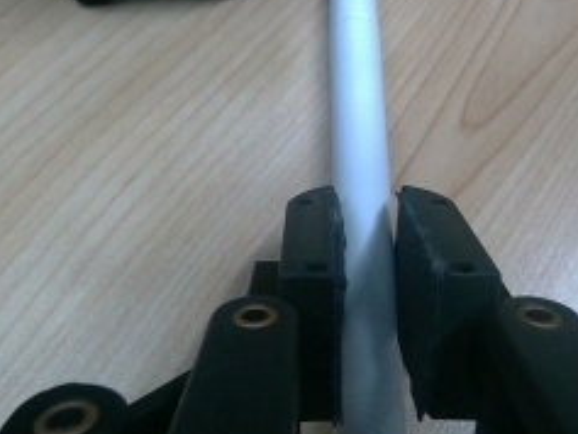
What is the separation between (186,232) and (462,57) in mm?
86

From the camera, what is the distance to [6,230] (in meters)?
0.122

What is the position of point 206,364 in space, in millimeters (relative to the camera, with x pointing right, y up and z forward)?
(-10, -18, 64)

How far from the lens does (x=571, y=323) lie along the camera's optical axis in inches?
2.69

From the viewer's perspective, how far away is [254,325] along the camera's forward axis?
7.1cm

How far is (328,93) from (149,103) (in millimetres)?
45

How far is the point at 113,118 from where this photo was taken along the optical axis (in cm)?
13.5

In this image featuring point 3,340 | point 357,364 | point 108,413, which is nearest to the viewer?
point 108,413

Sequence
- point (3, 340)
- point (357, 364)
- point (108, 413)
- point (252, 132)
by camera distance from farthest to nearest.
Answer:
point (252, 132)
point (3, 340)
point (357, 364)
point (108, 413)

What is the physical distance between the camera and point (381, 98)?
0.123 m

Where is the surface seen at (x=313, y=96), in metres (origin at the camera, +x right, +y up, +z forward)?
(0.006, 0.031, 0.136)

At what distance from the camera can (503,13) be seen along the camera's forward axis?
147 millimetres

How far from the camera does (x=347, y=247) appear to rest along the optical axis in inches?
3.80

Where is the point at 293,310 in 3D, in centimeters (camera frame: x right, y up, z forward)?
(0.1, -1.3, 7.4)

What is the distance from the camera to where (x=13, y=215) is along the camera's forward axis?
124mm

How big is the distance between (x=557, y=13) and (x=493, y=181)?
0.062 meters

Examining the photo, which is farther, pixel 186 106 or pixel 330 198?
pixel 186 106

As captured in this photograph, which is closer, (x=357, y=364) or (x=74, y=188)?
(x=357, y=364)

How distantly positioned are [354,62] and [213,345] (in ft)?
0.261

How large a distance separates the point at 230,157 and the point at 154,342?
0.152 ft

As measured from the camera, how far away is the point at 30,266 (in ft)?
0.387

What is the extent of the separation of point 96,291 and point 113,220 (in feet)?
0.055

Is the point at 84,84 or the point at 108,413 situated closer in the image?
the point at 108,413
